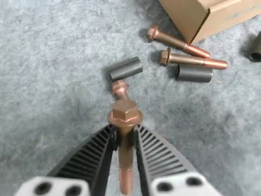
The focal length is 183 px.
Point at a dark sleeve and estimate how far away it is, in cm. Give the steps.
Pixel: (125, 68)
Endpoints: (109, 75), (141, 63)
Apparent size = √((141 − 109)² + (75 − 63)²) = 34 px
Real size ≈ 3.5 cm
Distance from the camera = focal length × real size / apparent size = 183 × 3.5 / 34 = 18.8 cm
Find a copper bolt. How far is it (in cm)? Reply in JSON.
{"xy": [125, 118], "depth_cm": 10.7}
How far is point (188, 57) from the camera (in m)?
0.20
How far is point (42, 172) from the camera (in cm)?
17.5
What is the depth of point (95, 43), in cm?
21.4
